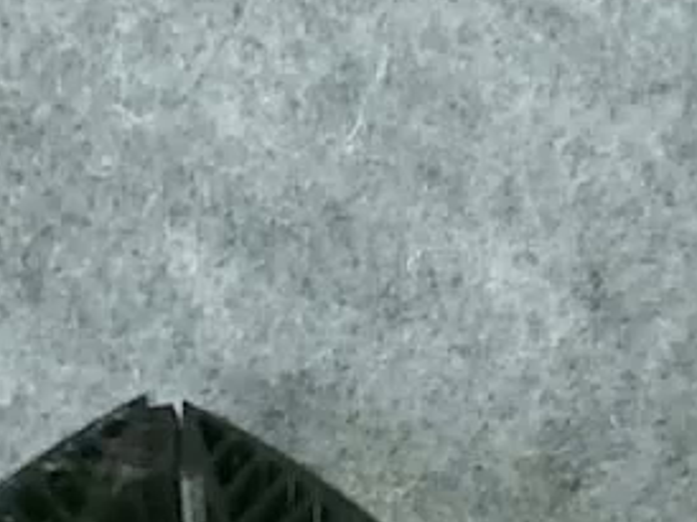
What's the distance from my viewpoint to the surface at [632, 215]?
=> Roughly 146 millimeters
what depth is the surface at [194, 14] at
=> Roughly 133 millimeters
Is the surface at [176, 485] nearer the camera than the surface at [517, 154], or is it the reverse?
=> The surface at [176, 485]
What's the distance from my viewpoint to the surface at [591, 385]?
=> Roughly 145 millimeters
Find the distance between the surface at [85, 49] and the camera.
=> Roughly 130 millimeters
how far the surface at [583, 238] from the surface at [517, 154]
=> Roughly 13 millimeters
